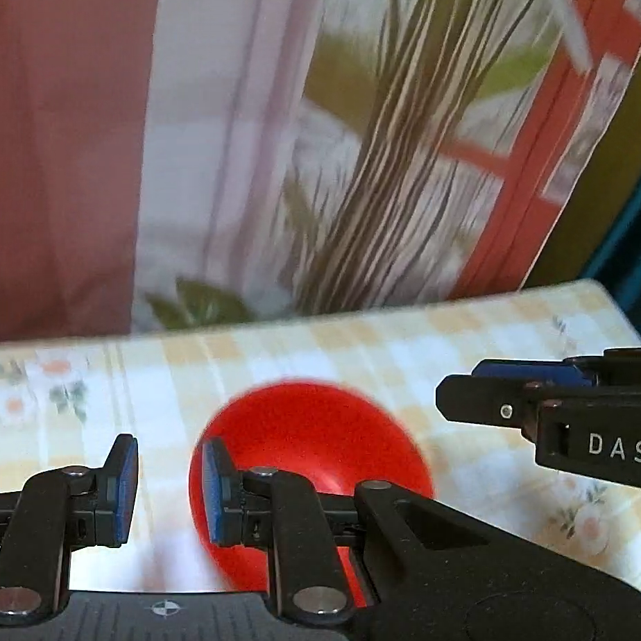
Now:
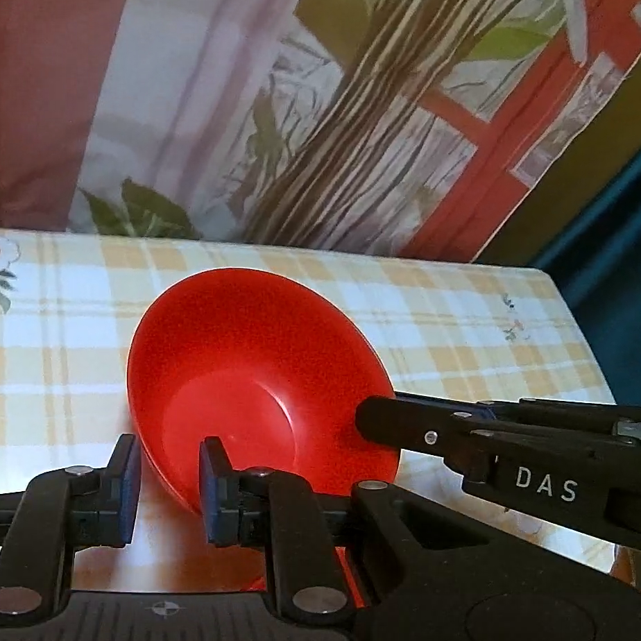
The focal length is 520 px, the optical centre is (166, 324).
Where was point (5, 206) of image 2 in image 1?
[71, 312]
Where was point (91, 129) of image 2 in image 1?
[137, 236]
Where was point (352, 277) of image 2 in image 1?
[399, 334]
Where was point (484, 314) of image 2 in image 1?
[534, 343]
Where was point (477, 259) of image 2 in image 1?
[524, 284]
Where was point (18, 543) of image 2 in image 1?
on the gripper
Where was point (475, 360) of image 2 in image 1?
hidden
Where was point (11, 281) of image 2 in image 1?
[85, 394]
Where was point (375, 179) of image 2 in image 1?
[411, 232]
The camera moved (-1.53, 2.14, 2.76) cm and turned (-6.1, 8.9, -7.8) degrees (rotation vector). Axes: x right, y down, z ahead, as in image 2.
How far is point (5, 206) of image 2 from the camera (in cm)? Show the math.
In image 1: (71, 312)
Lens distortion: too large to triangulate
Depth ≈ 36.9 cm
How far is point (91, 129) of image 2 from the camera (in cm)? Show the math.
In image 1: (137, 236)
Lens distortion: too large to triangulate
Depth ≈ 32.1 cm
